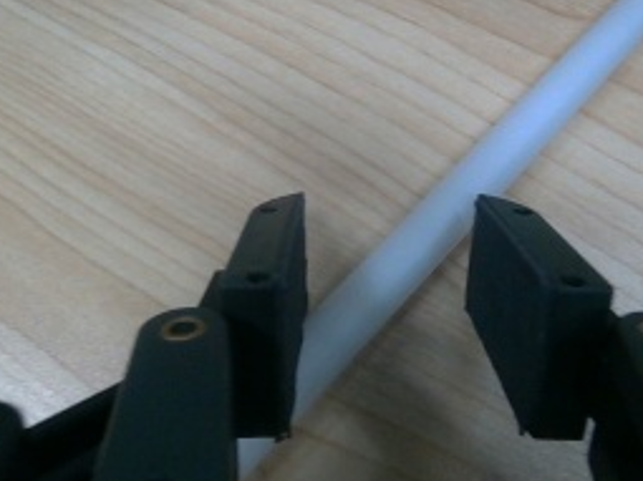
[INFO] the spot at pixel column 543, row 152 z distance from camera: 12.6 cm
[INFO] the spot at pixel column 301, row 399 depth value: 10.1 cm
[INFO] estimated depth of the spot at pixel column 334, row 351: 9.6 cm
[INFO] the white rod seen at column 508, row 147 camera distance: 12.0 cm
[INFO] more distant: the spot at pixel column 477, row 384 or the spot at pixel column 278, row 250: the spot at pixel column 477, row 384
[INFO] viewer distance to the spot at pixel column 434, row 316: 11.2 cm
